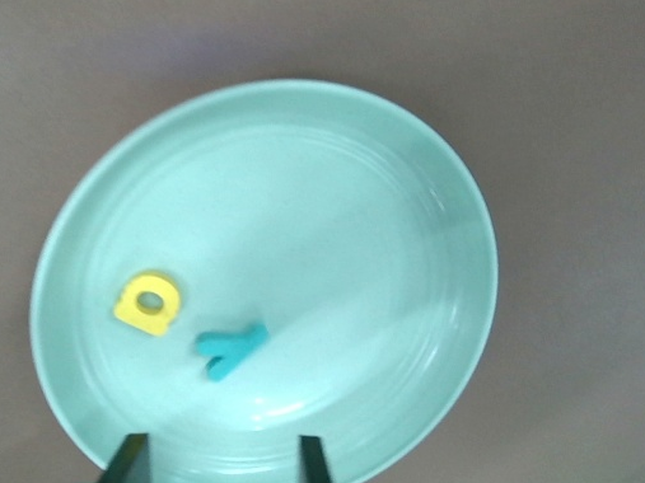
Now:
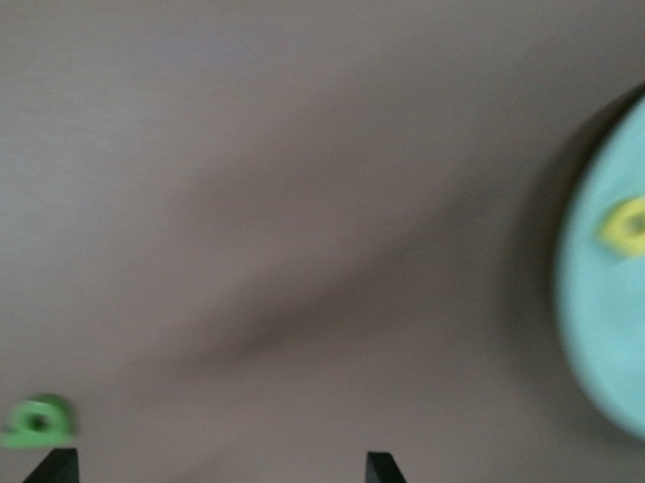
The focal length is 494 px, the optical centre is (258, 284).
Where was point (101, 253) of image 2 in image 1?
out of view
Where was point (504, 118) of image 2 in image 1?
out of view
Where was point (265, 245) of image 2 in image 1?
out of view
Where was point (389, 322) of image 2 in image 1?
out of view
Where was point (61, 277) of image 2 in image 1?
out of view
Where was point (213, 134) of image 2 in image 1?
out of view
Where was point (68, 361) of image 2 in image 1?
out of view
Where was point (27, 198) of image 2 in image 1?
out of view
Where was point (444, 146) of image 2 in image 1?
out of view
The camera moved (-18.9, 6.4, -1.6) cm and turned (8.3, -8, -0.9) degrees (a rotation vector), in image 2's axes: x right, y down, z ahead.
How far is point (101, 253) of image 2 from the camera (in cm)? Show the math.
Same point in image 1: out of view, so can't triangulate
Depth ~ 22.6 cm
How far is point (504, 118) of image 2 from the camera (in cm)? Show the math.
Same point in image 1: out of view, so can't triangulate
Depth ~ 21.9 cm
